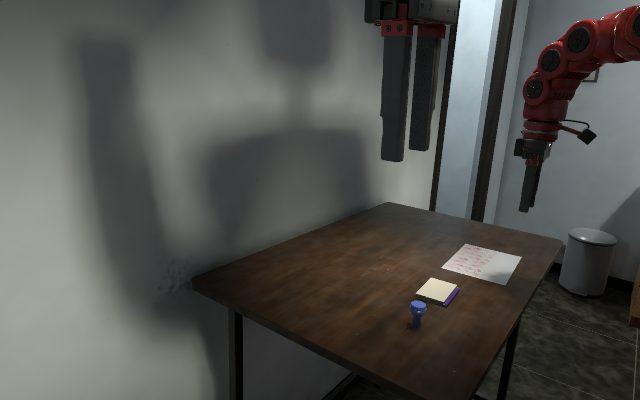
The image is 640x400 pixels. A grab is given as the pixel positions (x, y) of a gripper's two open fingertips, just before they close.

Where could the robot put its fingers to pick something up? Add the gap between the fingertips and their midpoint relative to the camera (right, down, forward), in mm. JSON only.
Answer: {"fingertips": [[403, 316], [430, 321]], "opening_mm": 49, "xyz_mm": [176, 217, 763]}

